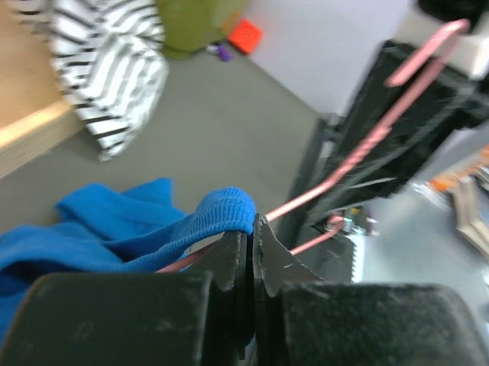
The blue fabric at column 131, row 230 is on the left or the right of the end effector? left
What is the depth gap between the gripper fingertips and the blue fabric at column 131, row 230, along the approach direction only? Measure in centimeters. 7.9 centimeters
